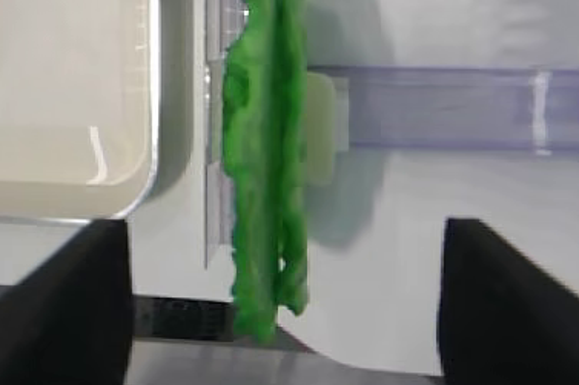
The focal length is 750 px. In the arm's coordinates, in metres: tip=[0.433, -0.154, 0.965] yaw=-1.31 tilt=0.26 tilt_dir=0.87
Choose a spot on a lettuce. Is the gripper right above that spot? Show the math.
Lettuce: pixel (266, 140)
Going straight down, the gripper lands at: (345, 120)
Offset right in the image ≈ -0.017 m
Offset up in the image ≈ 0.006 m (measured in the arm's xy plane; from this camera angle, the point appears below the landing spot)
Image right, in the arm's axes = (cos(yaw), sin(yaw)) = (cos(-1.31), sin(-1.31)) = (0.258, -0.966)
Image up, in the arm's axes = (-sin(yaw), cos(yaw)) = (0.966, 0.258)
Move = offset right × image right + offset up × image up = -0.017 × (0.258, -0.966) + 0.006 × (0.966, 0.258) = (0.001, 0.018) m
Target = tip + move = (0.433, -0.154) + (0.001, 0.018) = (0.434, -0.136) m
Distance to move = √(0.001² + 0.018²) = 0.018 m
Lined up (within 0.02 m)? 0.018 < 0.02, so yes
